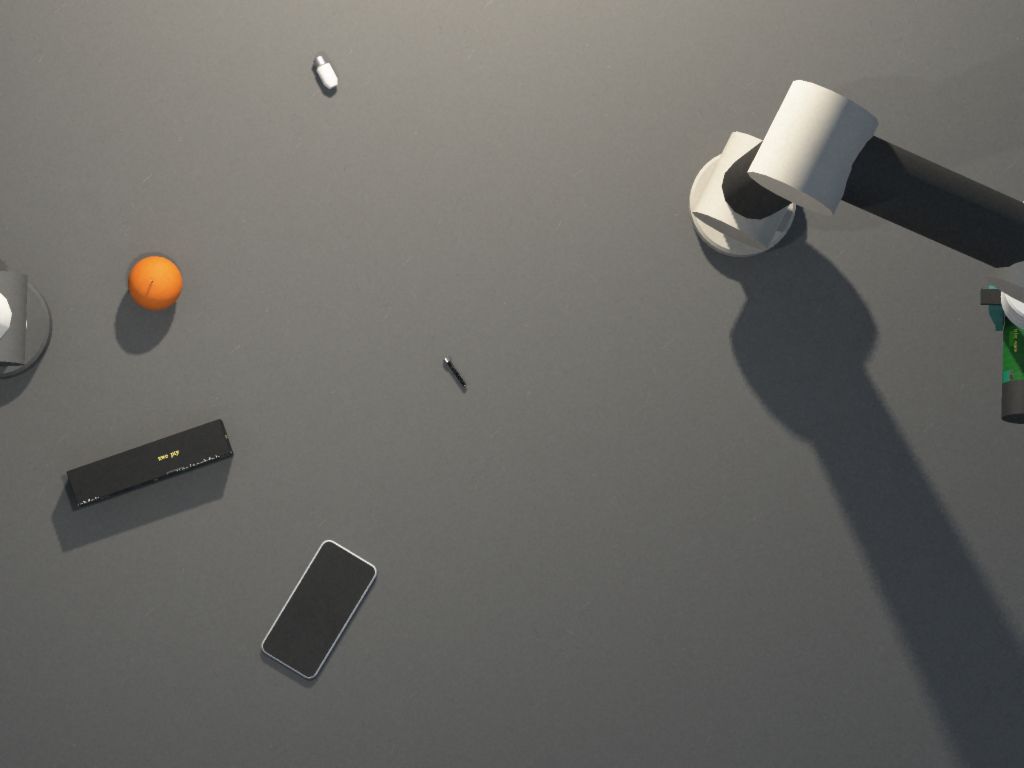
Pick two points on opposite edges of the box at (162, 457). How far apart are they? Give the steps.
Physical span ≈ 20.0 cm
Opposite edges: (72, 489), (227, 436)
Span in the image = √((227 − 72)² + (489 − 436)²) = 164 px
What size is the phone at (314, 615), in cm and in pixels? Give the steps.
Physical span ≈ 16.0 cm
Opposite edges: (285, 665), (352, 553)
Span in the image = √((352 − 285)² + (665 − 553)²) = 131 px
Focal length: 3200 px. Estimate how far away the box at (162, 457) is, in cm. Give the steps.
Distance = focal length × physical span ÷ span in the image = 3200 × 20.0 ÷ 164 = 390.2 cm
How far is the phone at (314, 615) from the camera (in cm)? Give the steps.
Distance = focal length × physical span ÷ span in the image = 3200 × 16.0 ÷ 131 = 390.8 cm
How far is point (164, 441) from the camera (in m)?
3.912
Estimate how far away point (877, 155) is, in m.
3.337
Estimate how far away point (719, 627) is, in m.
3.937
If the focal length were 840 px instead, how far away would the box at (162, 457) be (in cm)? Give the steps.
Distance = focal length × physical span ÷ span in the image = 840 × 20.0 ÷ 164 = 102.4 cm
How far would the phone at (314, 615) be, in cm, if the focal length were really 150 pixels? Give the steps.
Distance = focal length × physical span ÷ span in the image = 150 × 16.0 ÷ 131 = 18.3 cm
